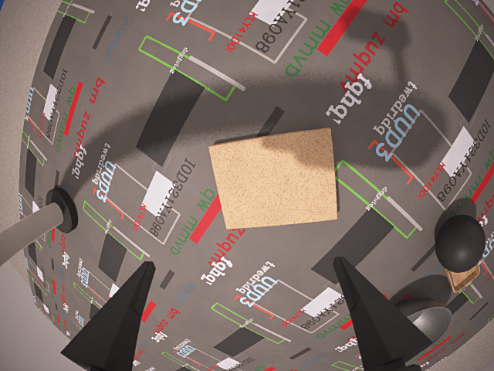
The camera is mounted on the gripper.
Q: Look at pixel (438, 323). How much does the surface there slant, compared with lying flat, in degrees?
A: 67°
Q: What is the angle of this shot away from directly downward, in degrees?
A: 21°
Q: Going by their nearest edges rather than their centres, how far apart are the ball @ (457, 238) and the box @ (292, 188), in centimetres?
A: 14.1 centimeters
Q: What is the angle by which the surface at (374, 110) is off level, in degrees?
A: 0°
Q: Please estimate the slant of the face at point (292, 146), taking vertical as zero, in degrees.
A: 90°
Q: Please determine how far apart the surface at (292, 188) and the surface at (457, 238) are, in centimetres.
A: 20.8 centimeters
